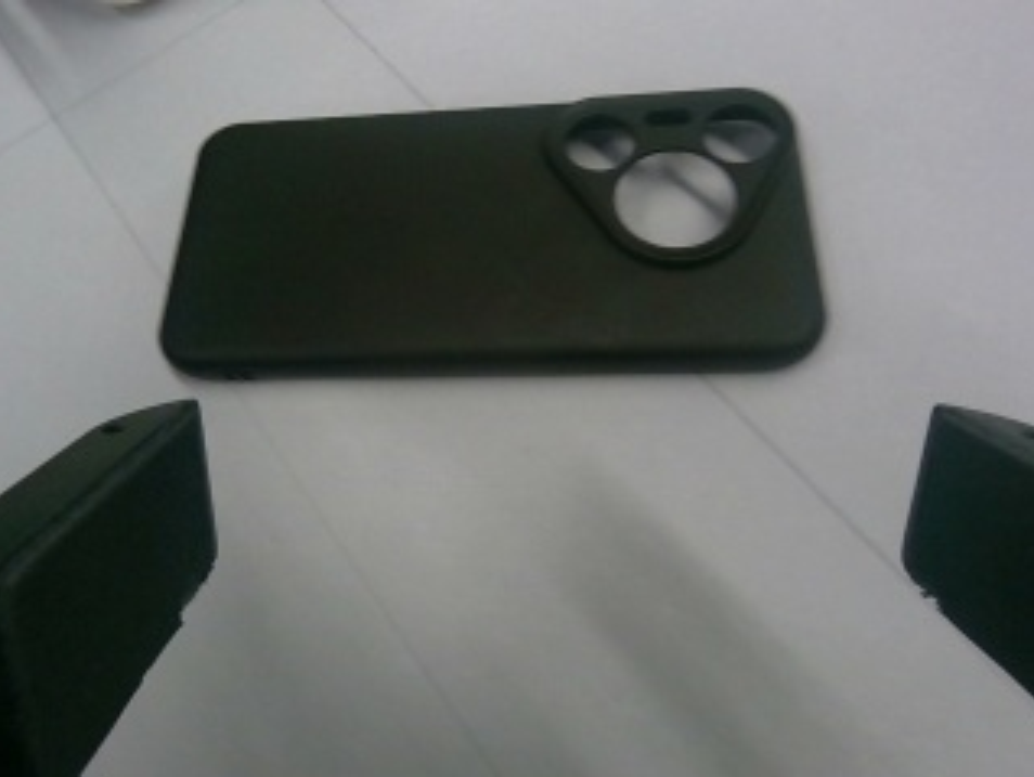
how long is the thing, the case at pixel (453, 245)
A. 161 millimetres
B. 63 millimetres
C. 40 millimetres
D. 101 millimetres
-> A
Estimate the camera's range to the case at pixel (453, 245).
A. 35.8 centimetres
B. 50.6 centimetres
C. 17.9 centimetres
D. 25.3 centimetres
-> C
